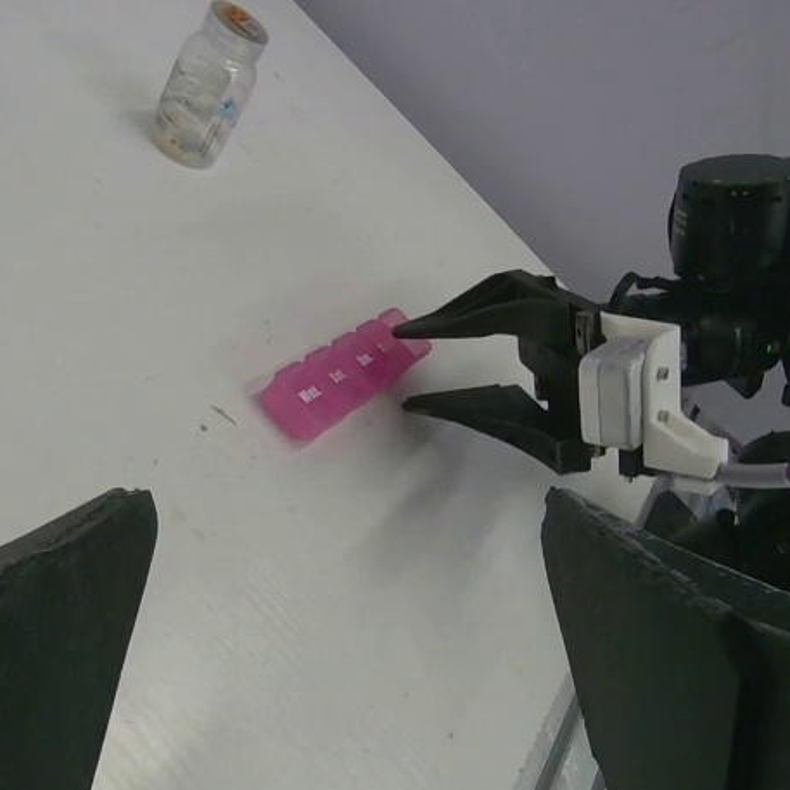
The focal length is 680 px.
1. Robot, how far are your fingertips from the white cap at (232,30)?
36.2 cm
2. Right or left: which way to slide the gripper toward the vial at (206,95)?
left
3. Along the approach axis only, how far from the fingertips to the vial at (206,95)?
34.9 cm
